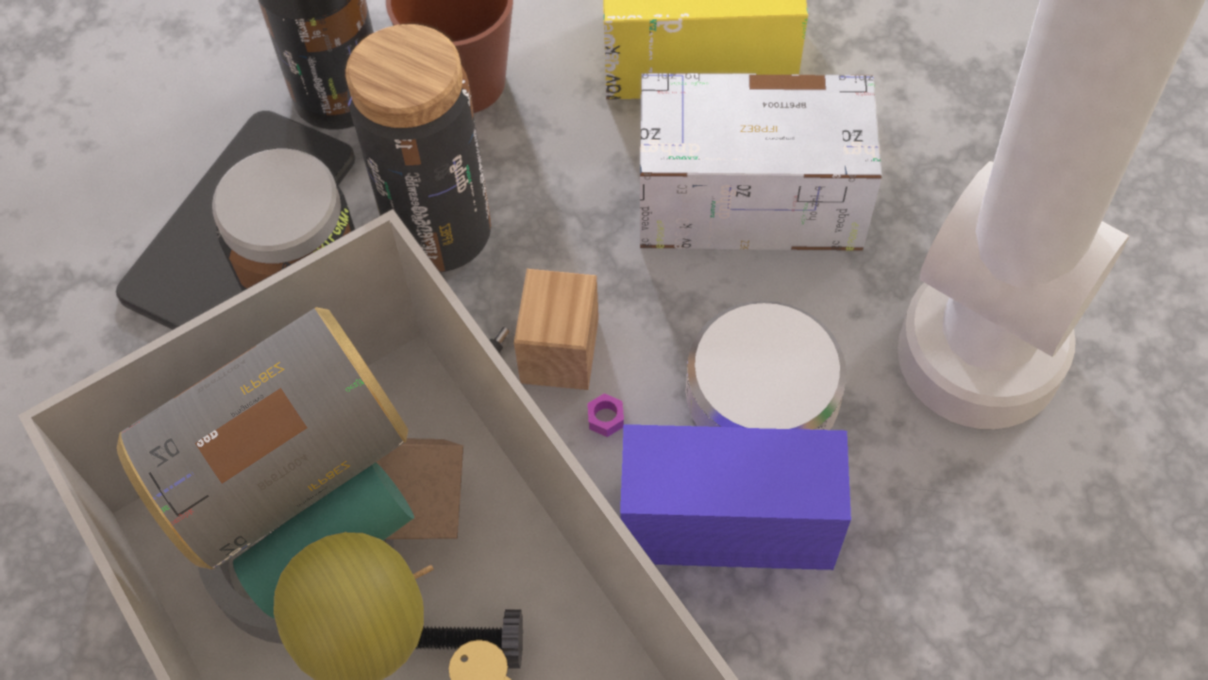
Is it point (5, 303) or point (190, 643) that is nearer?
point (190, 643)

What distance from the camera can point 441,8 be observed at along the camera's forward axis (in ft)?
2.875

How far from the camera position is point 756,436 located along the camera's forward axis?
696 mm

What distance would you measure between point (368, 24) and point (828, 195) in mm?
289

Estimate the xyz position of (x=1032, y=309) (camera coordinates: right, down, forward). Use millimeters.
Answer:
(204, -15, 672)

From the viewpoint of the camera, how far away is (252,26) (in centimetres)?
92.3

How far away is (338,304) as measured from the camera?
732mm

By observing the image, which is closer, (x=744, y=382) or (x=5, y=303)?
(x=744, y=382)

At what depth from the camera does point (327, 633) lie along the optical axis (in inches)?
23.17

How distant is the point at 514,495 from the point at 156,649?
214 millimetres

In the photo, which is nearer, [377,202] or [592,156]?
[377,202]

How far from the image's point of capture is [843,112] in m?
0.784

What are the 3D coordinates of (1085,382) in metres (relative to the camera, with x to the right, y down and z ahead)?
(0.267, 0.024, 0.785)

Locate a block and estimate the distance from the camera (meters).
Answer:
[736, 495], 0.681 meters

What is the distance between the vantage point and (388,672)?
60.9cm

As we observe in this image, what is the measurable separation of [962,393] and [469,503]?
267 millimetres

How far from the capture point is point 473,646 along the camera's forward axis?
2.258 feet

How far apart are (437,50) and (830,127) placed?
221mm

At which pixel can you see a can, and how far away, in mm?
[260,439], 606 mm
